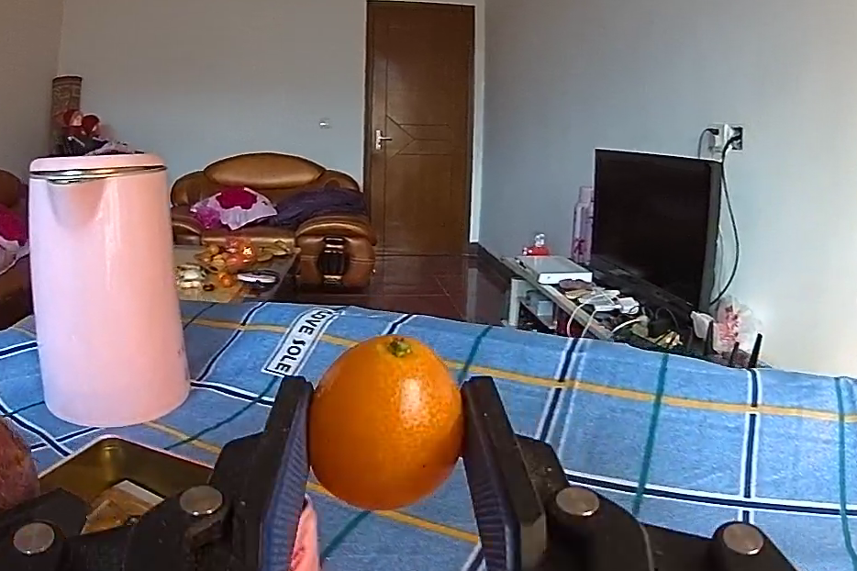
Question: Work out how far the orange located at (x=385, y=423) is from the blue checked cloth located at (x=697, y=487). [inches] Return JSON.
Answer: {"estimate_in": 12.7}

